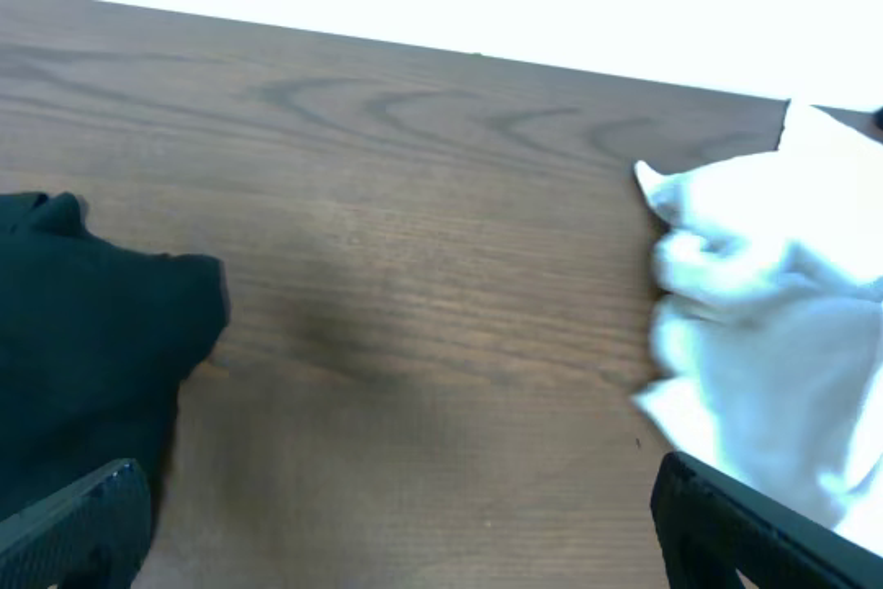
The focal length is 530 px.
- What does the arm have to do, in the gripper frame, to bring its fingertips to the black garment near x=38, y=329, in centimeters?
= 16.6 to the left / 5.2 down / 14.6 forward
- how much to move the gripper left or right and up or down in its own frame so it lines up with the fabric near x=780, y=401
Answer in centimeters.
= 23.0 to the right / 11.9 down
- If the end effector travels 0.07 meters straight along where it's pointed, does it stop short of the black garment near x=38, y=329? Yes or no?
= Yes
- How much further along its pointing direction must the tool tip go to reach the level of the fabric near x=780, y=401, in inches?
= 7.1
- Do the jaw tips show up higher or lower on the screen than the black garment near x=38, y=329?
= Lower
